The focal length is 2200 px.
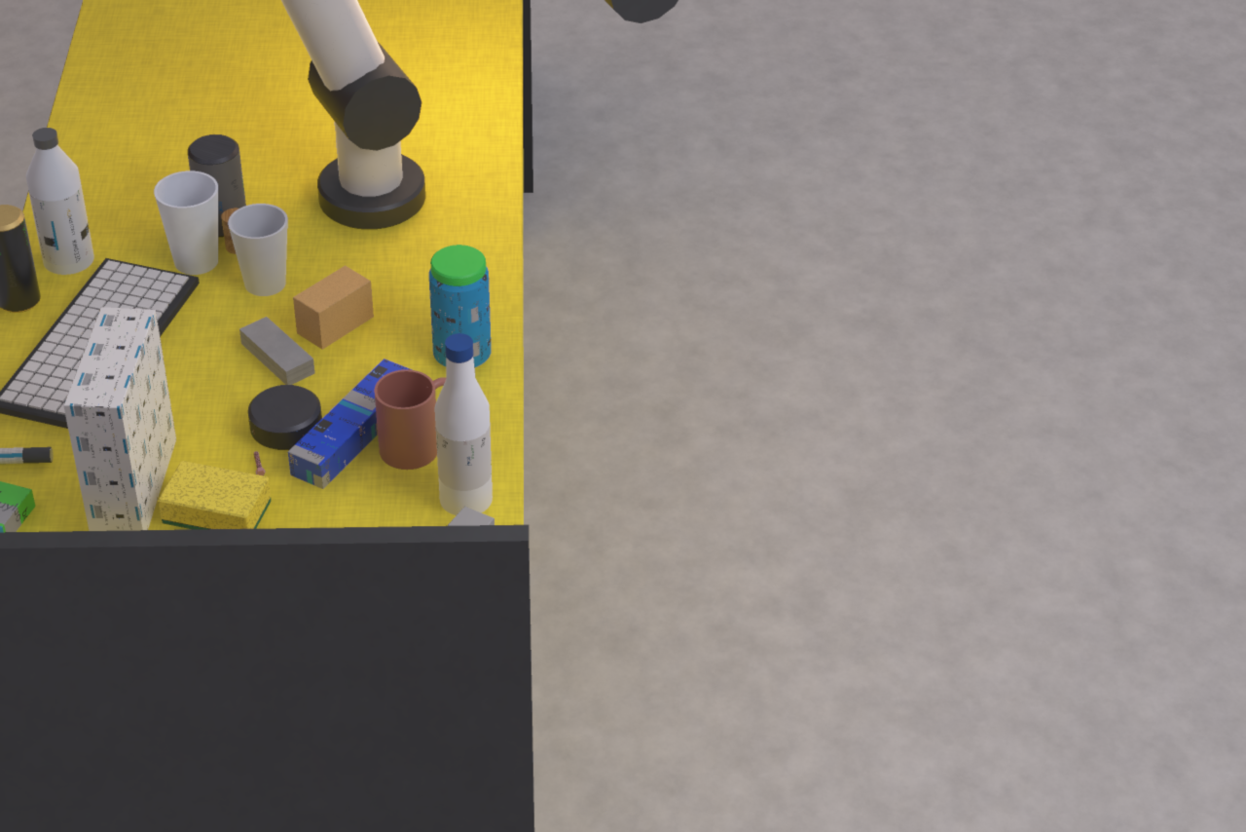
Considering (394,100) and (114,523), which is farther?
(394,100)

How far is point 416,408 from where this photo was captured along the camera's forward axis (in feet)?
8.157

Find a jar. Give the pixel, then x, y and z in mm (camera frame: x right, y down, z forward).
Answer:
(459, 300), at (-193, -137, 2600)

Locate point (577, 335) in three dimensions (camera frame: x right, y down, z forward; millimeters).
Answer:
(-83, -147, 4025)

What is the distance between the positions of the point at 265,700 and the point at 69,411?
1.578 feet

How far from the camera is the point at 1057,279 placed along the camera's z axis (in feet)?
13.691

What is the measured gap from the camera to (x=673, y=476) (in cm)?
374.5

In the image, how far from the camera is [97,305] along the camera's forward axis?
8.977 ft

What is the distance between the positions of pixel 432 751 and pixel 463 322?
2.272 feet

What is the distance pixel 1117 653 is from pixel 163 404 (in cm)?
165.9

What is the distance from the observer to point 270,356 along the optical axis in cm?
265.7

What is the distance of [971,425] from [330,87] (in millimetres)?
1519

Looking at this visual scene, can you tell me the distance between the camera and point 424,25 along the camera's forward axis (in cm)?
327.2

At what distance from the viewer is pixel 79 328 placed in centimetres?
270.1

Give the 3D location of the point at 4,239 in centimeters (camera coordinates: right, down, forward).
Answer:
(-75.2, -21.5, 267.0)

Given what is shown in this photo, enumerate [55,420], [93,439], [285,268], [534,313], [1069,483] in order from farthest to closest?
1. [534,313]
2. [1069,483]
3. [285,268]
4. [55,420]
5. [93,439]

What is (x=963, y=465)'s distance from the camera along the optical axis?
3.777m

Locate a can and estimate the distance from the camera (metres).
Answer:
[283, 415], 2.559 metres

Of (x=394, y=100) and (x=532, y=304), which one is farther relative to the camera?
(x=532, y=304)
